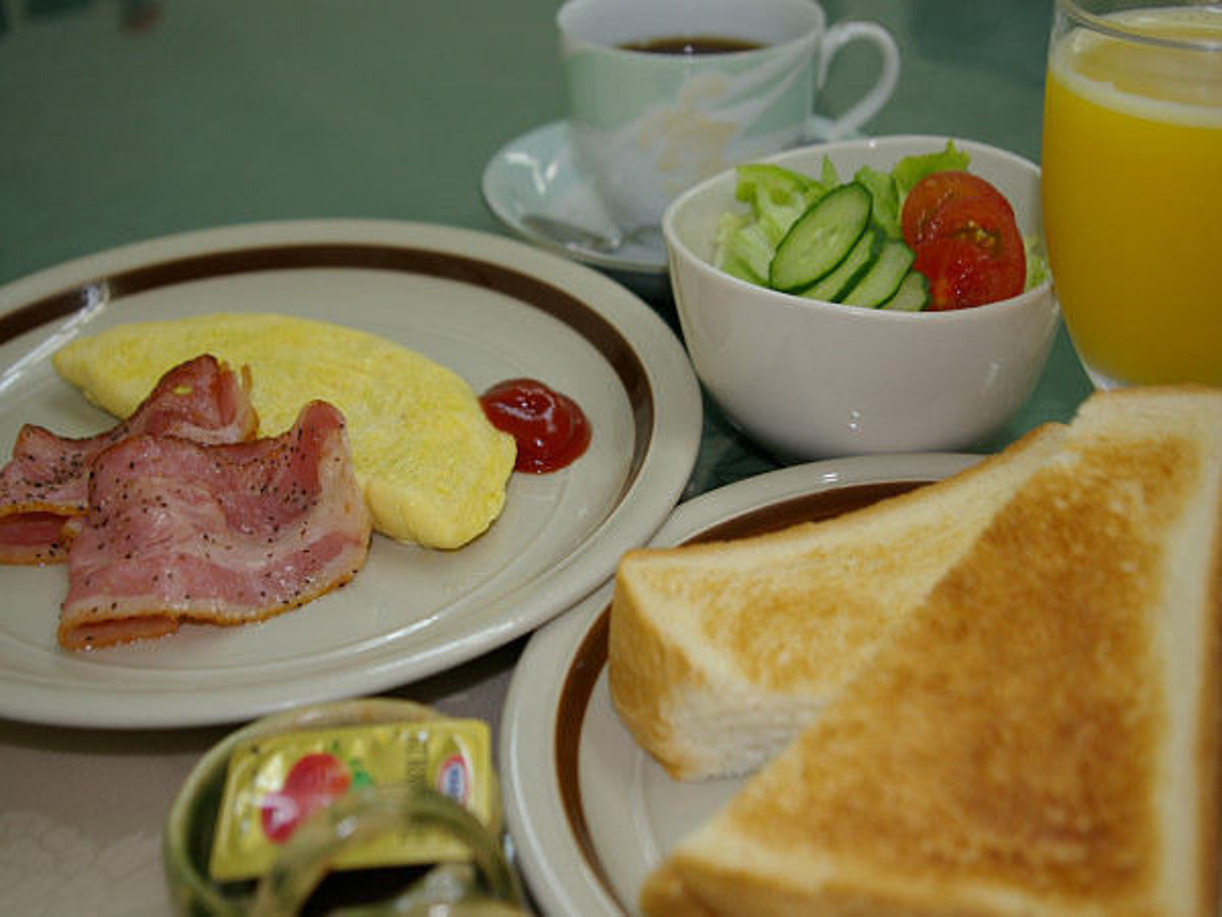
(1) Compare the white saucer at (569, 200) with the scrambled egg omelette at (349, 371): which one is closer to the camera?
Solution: The scrambled egg omelette.
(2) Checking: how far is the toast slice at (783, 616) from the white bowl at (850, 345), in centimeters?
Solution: 8.6 centimeters.
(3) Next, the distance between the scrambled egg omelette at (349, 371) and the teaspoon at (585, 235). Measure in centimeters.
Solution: 13.4 centimeters.
